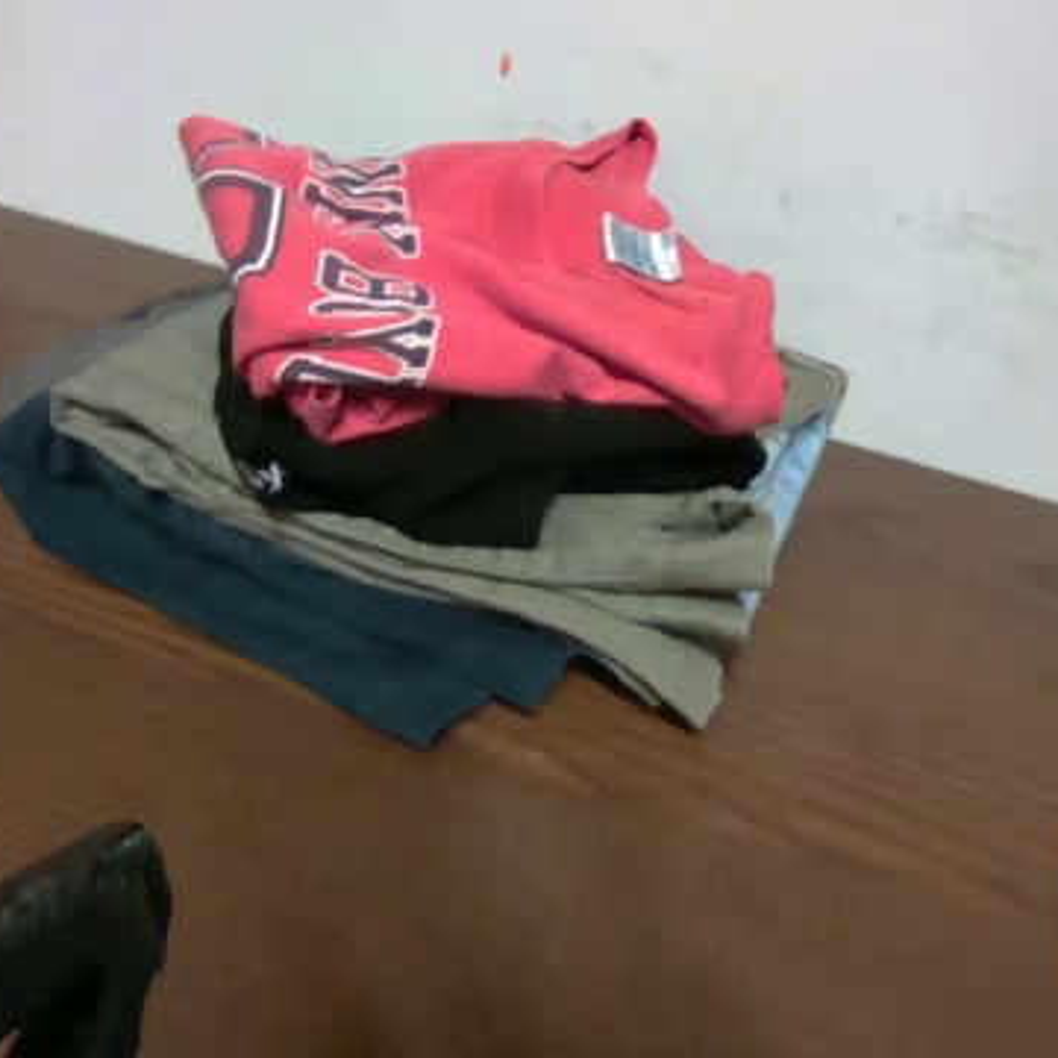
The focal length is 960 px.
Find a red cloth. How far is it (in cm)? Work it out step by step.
Pixel: (427, 280)
Edges: (233, 279), (765, 279)
Size in pixels = 765 - 233 = 532 px
Real size: about 21.4 cm
Distance = focal length * real size / size in pixels = 960 * 21.4 / 532 = 38.6 cm
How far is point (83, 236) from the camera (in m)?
0.626
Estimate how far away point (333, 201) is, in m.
0.365
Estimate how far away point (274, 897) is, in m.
0.264
